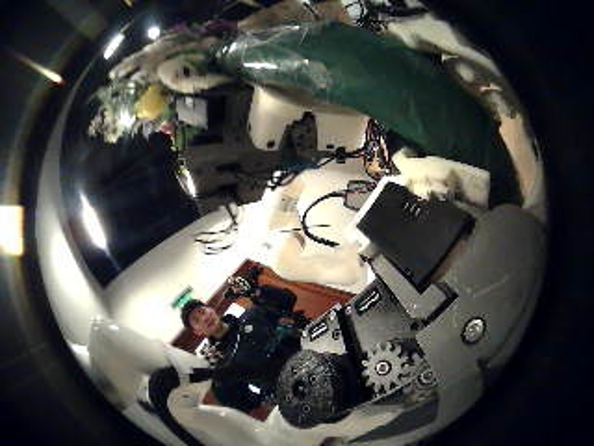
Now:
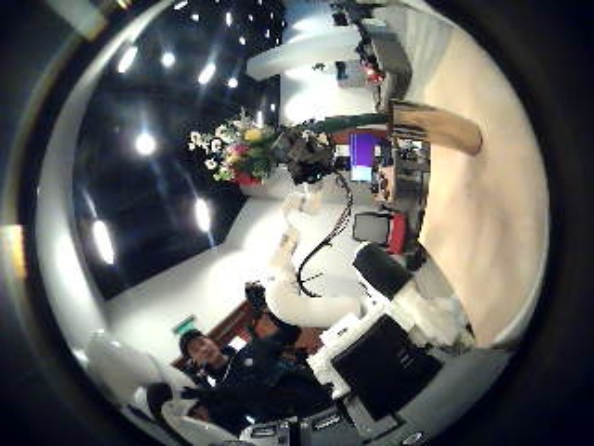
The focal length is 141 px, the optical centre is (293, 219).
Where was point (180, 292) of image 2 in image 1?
[175, 265]
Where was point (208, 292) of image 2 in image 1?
[203, 262]
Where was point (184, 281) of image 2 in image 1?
[178, 253]
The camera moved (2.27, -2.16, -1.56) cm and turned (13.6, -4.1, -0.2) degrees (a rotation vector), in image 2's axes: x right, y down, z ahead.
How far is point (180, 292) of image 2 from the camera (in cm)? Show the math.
In image 1: (175, 265)
Lens distortion: too large to triangulate
Depth by eye ≈ 149.1 cm
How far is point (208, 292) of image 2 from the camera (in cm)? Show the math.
In image 1: (203, 262)
Lens distortion: too large to triangulate
Depth by eye ≈ 154.2 cm
